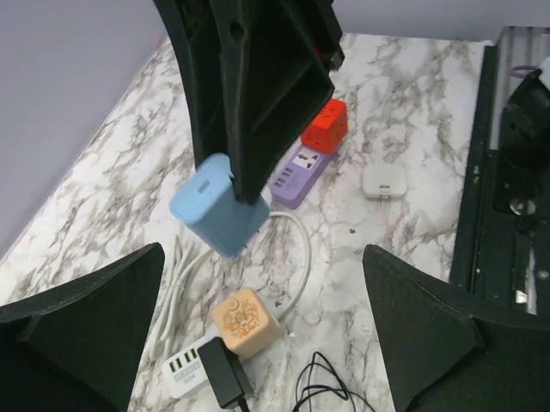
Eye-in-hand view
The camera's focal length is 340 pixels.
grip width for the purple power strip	2.1 in
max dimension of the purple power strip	4.1 in
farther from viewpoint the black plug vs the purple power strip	The purple power strip
